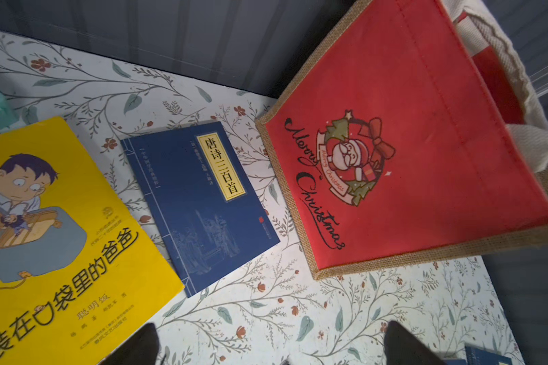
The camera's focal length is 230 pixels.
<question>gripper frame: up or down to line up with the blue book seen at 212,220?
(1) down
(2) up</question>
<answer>1</answer>
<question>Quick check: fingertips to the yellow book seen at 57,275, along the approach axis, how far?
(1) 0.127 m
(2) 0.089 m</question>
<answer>2</answer>
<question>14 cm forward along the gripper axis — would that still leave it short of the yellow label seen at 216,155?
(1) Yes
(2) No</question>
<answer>1</answer>
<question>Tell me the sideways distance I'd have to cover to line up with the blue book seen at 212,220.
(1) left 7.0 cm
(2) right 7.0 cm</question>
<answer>1</answer>
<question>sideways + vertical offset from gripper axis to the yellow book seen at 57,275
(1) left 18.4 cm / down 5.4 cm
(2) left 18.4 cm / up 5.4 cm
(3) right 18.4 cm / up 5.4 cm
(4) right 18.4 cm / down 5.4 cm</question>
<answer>1</answer>
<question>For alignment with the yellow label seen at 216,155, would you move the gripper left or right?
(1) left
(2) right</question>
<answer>1</answer>
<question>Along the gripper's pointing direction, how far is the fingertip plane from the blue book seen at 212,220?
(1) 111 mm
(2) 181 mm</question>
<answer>2</answer>
